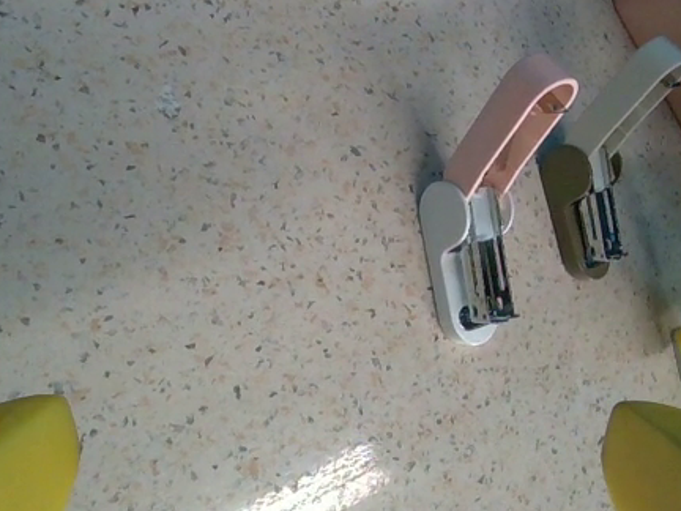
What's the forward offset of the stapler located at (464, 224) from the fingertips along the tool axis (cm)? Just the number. 13.3
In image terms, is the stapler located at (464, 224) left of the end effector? no
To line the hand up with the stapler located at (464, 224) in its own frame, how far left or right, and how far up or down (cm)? right by 4.6, down by 3.6
